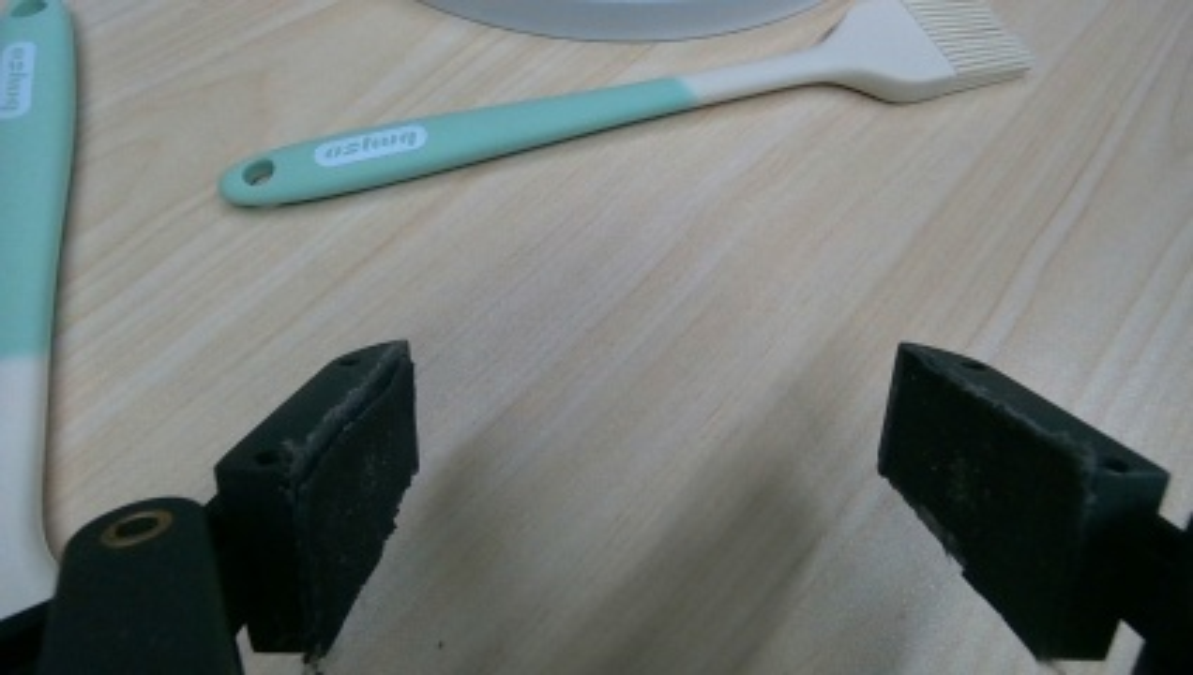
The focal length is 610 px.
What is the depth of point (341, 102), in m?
0.149
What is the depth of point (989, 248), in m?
0.140
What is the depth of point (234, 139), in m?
0.143
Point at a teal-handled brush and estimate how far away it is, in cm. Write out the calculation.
Location: (910, 49)
Edges: (266, 152), (1004, 32)
Span in the image = sqrt((1004 - 266)^2 + (152 - 32)^2) = 748 px
Physical span: about 19.1 cm
Distance = focal length * physical span / span in the image = 610 * 19.1 / 748 = 15.6 cm
